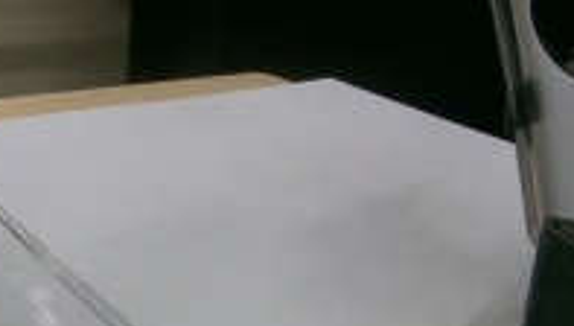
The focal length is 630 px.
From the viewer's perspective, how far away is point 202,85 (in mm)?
729

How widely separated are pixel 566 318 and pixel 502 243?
0.363 metres

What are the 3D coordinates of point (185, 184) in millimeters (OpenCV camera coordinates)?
(-69, 15, 416)

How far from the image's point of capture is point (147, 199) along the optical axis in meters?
0.385

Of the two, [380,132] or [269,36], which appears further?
[269,36]

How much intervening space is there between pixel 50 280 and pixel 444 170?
42.7 centimetres

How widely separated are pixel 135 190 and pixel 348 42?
129.0cm

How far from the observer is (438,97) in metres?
1.502

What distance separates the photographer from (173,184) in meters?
0.412

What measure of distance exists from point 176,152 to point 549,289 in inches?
15.46

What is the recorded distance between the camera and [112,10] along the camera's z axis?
195.3 cm

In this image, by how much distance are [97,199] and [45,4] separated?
1.559 meters

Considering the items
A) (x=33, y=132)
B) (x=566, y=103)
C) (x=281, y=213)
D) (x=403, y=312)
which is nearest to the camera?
(x=566, y=103)

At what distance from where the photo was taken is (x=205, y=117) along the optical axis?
560 mm

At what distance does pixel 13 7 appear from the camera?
1659 millimetres

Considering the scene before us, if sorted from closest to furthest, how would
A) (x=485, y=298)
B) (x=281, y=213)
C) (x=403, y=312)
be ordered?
(x=403, y=312)
(x=485, y=298)
(x=281, y=213)

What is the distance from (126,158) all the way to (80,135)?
0.052 m

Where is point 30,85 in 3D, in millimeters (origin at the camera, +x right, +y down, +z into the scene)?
(-759, -232, 1794)

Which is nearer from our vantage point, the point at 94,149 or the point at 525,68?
the point at 525,68

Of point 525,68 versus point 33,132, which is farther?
point 33,132

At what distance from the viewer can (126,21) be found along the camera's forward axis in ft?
6.624

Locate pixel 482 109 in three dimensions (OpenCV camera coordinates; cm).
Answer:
(40.4, -11.1, 144.4)

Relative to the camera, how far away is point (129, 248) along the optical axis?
327mm
